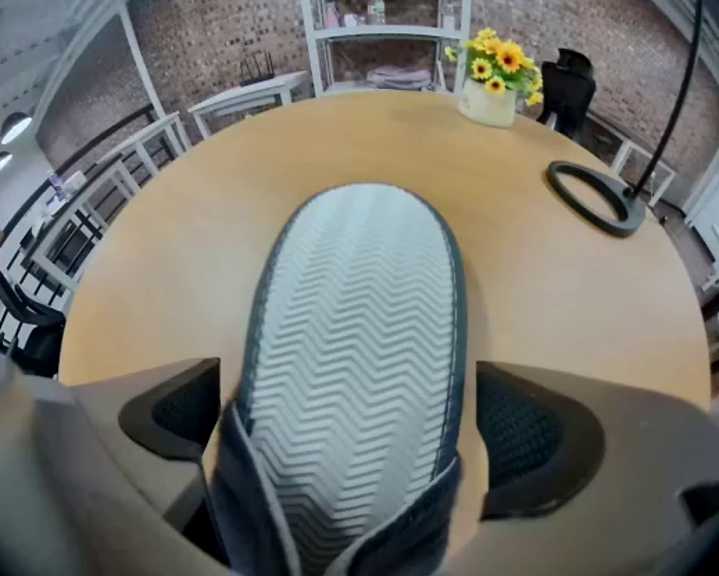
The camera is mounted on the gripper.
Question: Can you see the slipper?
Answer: Yes

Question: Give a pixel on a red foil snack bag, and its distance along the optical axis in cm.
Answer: Not in frame

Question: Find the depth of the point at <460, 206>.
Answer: 18.6 centimeters

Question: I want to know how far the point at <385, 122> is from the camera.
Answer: 32.1 centimeters

